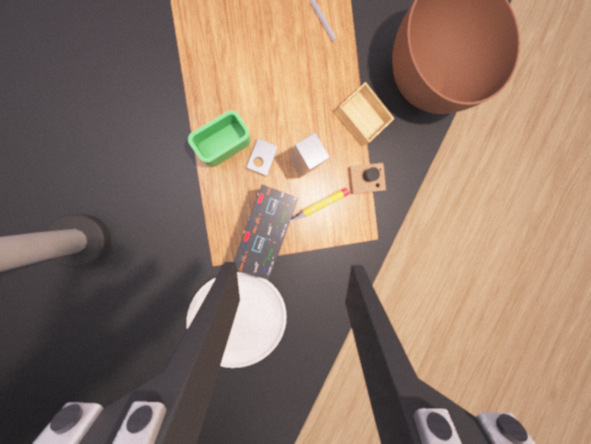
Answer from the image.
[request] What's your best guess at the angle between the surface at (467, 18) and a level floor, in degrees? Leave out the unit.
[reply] 69
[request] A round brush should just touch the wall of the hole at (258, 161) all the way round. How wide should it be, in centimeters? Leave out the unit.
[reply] 2.0
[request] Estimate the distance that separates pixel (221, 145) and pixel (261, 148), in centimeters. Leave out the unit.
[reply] 7.6
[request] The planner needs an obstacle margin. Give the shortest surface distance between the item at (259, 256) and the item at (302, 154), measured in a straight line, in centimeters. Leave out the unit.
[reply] 4.7
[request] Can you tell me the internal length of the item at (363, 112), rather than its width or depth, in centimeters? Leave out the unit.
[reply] 8.5
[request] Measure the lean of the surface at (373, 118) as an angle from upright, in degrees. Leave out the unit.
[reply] 89
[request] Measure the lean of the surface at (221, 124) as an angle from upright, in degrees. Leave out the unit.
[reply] 3
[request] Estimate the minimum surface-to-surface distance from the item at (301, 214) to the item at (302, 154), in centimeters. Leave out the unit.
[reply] 5.7
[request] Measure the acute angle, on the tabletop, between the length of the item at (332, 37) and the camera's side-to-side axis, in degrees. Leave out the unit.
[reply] 57
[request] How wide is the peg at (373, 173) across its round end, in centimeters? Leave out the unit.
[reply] 2.8
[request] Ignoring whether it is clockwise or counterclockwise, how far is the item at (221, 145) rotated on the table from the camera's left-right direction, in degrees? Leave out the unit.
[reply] 34
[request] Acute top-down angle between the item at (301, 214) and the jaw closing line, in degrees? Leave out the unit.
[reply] 28
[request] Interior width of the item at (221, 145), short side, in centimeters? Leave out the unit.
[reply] 4.3
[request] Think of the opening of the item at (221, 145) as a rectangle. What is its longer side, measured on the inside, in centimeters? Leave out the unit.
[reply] 8.5
